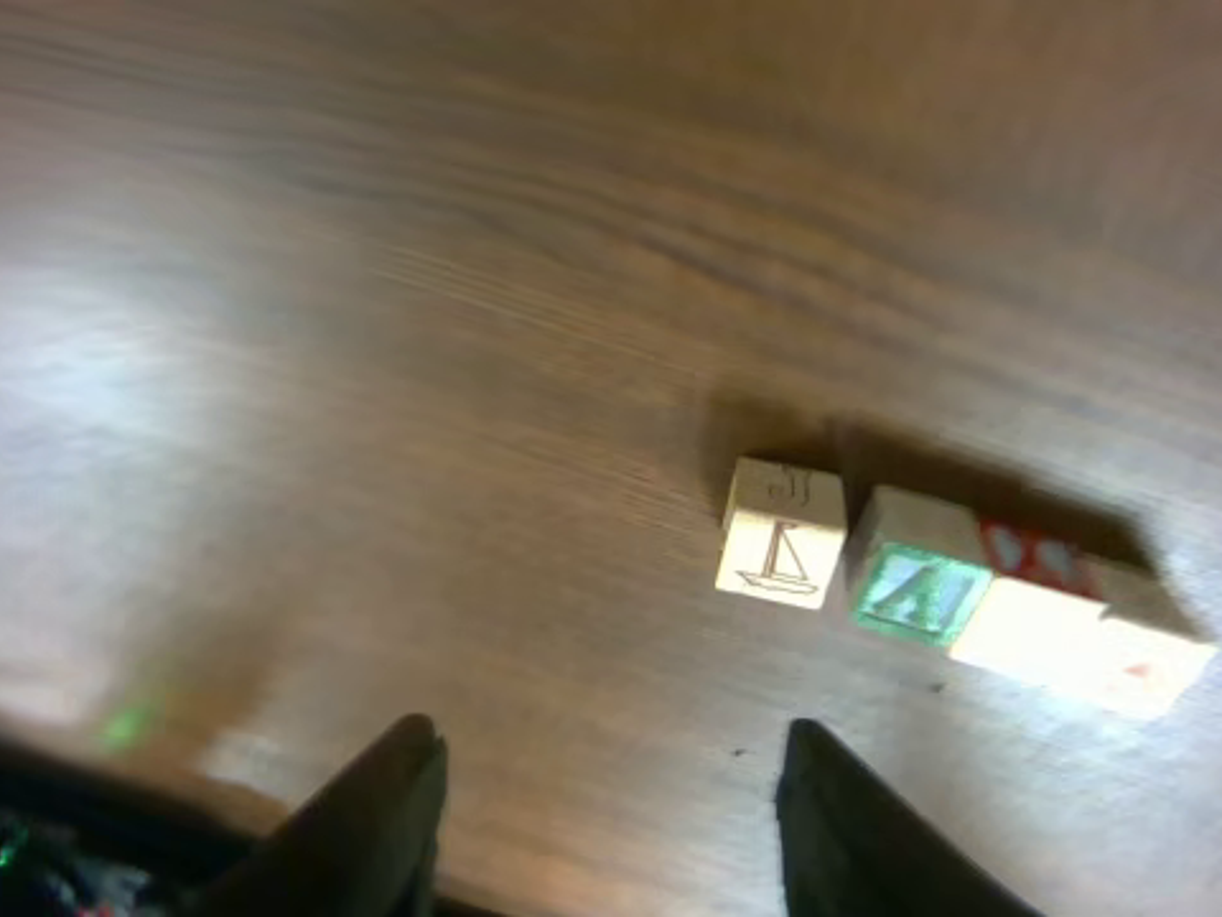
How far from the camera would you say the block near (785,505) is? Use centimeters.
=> roughly 22.8 centimeters
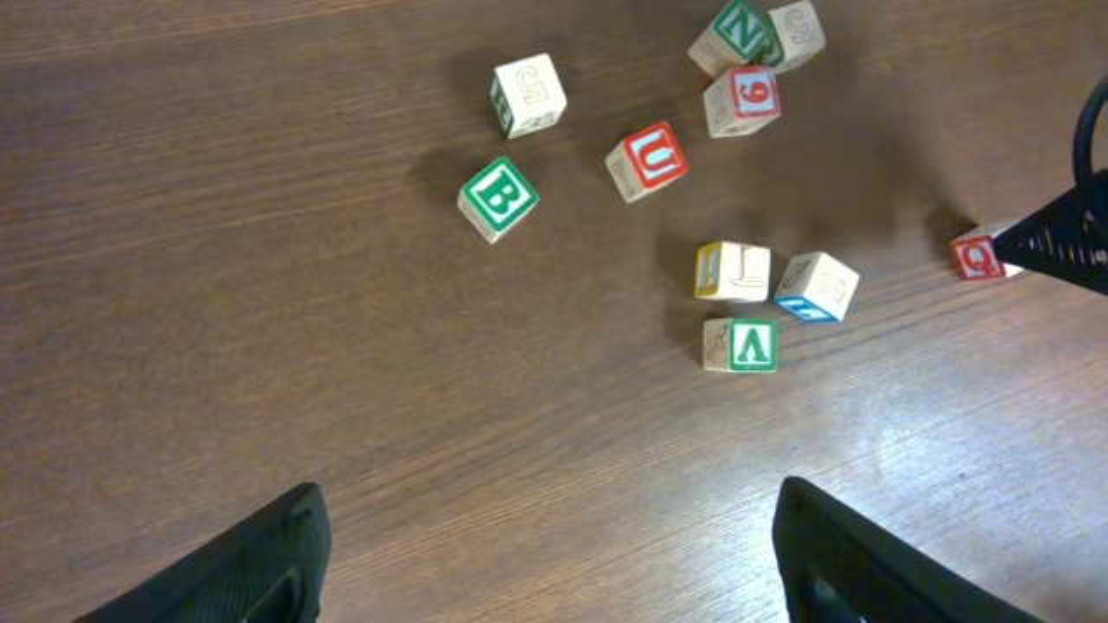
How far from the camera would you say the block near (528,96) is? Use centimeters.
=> roughly 29.2 centimeters
